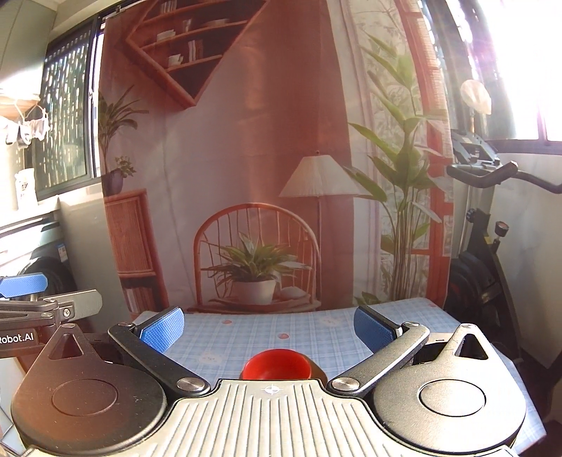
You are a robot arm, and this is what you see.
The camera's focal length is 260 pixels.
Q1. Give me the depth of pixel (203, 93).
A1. About 69.4 centimetres

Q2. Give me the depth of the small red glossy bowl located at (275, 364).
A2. About 45.6 centimetres

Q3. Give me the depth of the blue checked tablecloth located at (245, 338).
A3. About 64.8 centimetres

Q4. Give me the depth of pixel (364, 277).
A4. About 83.7 centimetres

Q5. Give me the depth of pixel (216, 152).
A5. About 74.6 centimetres

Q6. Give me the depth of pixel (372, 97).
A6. About 67.0 centimetres

